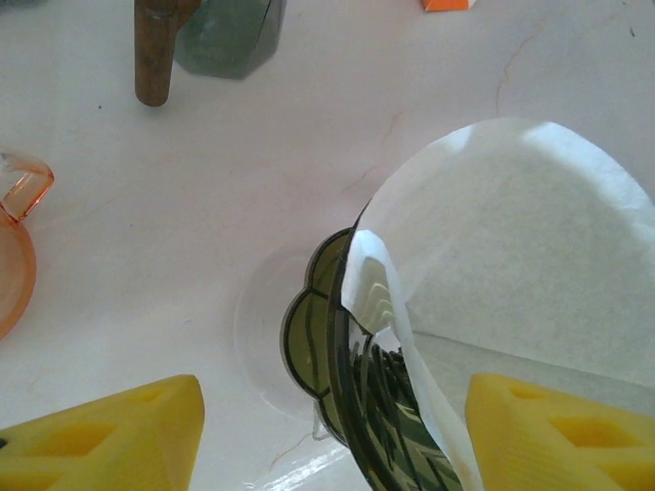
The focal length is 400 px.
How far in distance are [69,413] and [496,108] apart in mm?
391

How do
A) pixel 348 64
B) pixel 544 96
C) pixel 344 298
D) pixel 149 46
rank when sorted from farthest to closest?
1. pixel 544 96
2. pixel 348 64
3. pixel 149 46
4. pixel 344 298

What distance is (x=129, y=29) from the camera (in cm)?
27.5

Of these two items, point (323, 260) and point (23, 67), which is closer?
point (323, 260)

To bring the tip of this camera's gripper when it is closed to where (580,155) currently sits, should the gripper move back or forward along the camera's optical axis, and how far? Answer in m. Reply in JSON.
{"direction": "forward", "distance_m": 0.019}

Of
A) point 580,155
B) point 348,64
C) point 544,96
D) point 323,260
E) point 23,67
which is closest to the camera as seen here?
point 580,155

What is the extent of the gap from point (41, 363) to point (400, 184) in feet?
0.755

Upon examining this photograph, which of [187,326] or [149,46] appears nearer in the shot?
[149,46]

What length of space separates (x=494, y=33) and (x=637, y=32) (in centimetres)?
21.1

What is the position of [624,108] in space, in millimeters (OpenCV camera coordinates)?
(318, -146, 427)

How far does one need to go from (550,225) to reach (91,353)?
24.2 cm

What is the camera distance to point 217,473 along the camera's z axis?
23.9 cm

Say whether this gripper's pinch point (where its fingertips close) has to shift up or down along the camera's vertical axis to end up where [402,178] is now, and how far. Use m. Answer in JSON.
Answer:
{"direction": "up", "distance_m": 0.052}

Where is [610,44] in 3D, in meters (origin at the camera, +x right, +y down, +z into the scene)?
(0.313, -0.222, 0.441)

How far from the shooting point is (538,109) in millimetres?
385

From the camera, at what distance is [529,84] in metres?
0.389

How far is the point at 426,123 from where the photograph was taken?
0.340 metres

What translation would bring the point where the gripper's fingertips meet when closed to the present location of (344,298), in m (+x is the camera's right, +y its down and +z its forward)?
(0.002, -0.023, -0.004)

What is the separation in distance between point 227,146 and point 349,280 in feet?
0.721

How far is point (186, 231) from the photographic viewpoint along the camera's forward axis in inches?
10.27

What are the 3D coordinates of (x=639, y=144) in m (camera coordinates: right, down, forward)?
(0.330, -0.106, 0.422)

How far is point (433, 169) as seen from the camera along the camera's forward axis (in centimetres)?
10.6

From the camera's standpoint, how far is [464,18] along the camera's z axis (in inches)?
14.89

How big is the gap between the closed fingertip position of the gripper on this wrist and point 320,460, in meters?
0.197

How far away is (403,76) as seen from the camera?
0.342 metres

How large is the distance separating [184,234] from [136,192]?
0.131 feet

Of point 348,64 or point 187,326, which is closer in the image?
point 187,326
